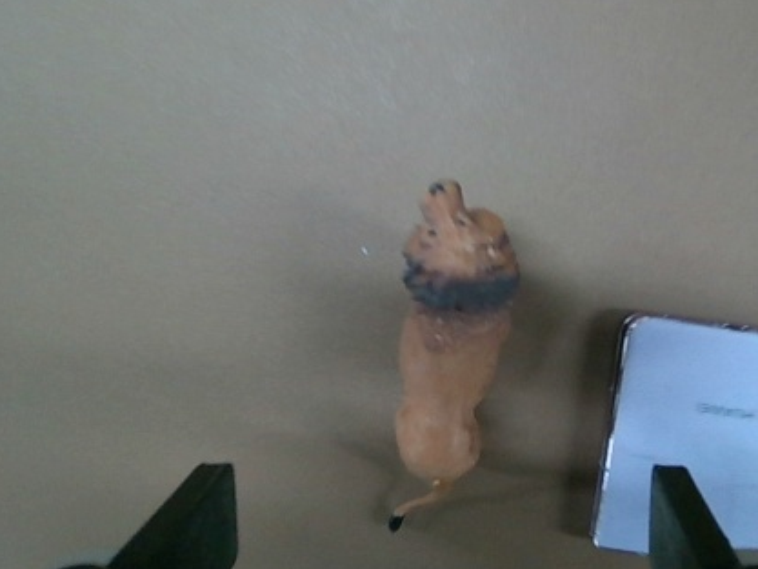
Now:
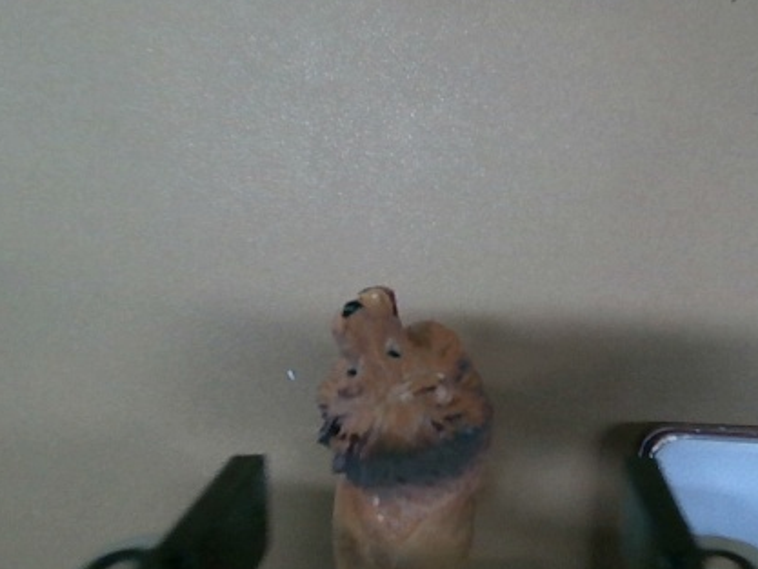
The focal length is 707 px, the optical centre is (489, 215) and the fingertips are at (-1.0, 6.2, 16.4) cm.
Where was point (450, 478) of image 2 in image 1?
[490, 311]
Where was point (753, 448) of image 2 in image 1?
[704, 331]
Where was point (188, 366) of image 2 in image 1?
[288, 237]
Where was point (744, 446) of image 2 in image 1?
[698, 329]
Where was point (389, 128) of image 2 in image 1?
[453, 70]
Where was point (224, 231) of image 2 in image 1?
[322, 139]
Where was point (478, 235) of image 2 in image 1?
[514, 158]
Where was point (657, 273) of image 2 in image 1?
[646, 198]
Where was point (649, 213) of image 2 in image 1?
[646, 152]
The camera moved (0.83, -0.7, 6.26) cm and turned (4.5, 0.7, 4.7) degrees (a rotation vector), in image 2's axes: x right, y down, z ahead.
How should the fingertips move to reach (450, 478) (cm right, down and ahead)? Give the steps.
In image 1: (490, 311)
Lens distortion: small
Corrected for the turn = (490, 311) rotated by (-4.5, -0.7, -4.7) degrees = (492, 368)
Shift in y = 368 - 478 = -110 px
Pixels from centre = 368 - 215 = 153 px
Depth = (focal length · move down - pixels from centre · move ahead) / shift = (707 · (-0.7) - 153 · 6.26) / (-110) = (-494.9 - 957.78) / (-110) = -1452.68 / (-110) = 13.2 cm
Right of the camera = (x - centre x) · depth / focal length = (450 - 489) · 13.2 / 707 = -0.7 cm
Down from the camera = (y - centre y) · depth / focal length = (478 - 215) · 13.2 / 707 = 4.9 cm
From the fingertips = (right, down, depth) - fingertips = (-0.7, 4.9, 13.2) - (-1.0, 6.2, 16.4) = (0.3, -1.3, -3.2) cm
Between the fingers? maybe
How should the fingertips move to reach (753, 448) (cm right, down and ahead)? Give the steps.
In image 1: (704, 331)
Lens distortion: small
Corrected for the turn = (704, 331) rotated by (-4.5, -0.7, -4.7) degrees = (709, 370)
Shift in y = 370 - 448 = -78 px
Pixels from centre = 370 - 215 = 155 px
Depth = (focal length · move down - pixels from centre · move ahead) / shift = (707 · (-0.7) - 155 · 6.26) / (-78) = (-494.9 - 970.3) / (-78) = -1465.2 / (-78) = 18.8 cm
Right of the camera = (x - centre x) · depth / focal length = (753 - 489) · 18.8 / 707 = 7.0 cm
Down from the camera = (y - centre y) · depth / focal length = (448 - 215) · 18.8 / 707 = 6.2 cm
From the fingertips = (right, down, depth) - fingertips = (7.0, 6.2, 18.8) - (-1.0, 6.2, 16.4) = (8.0, 0.0, 2.4) cm
Between the fingers? no
